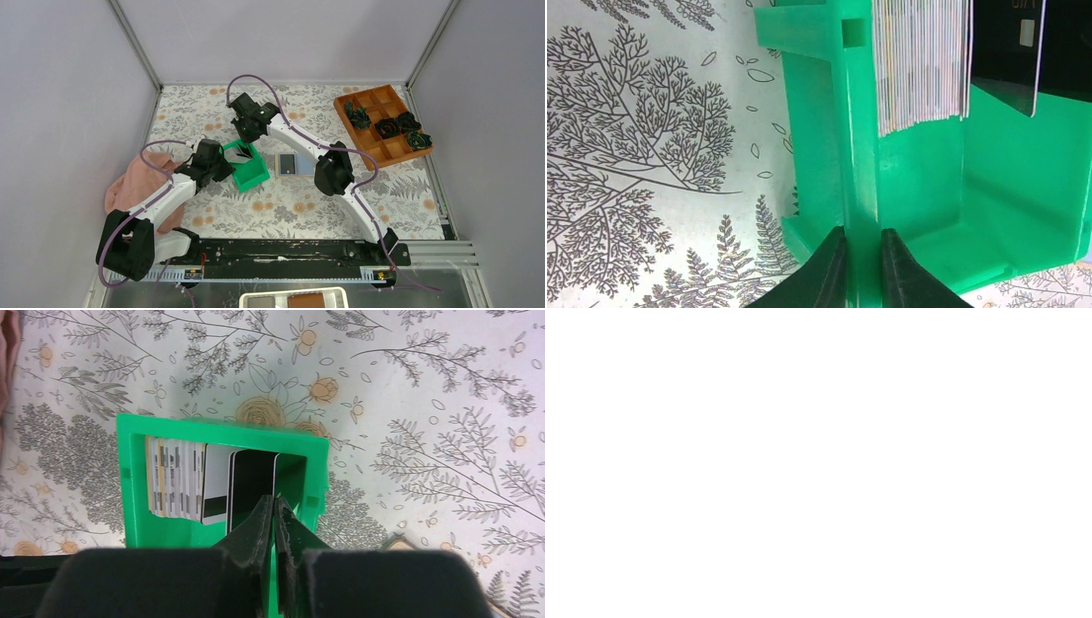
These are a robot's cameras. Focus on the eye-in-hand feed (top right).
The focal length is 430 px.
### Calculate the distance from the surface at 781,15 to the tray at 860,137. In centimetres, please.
Around 5.4 cm, point to point.

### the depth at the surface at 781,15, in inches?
Estimated at 5.6 in.

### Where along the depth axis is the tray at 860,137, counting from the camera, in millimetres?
It's roughly 116 mm from the lens.

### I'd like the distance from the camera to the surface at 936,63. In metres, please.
It's about 0.131 m away.

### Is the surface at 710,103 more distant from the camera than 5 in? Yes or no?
yes

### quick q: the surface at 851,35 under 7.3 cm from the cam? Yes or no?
no

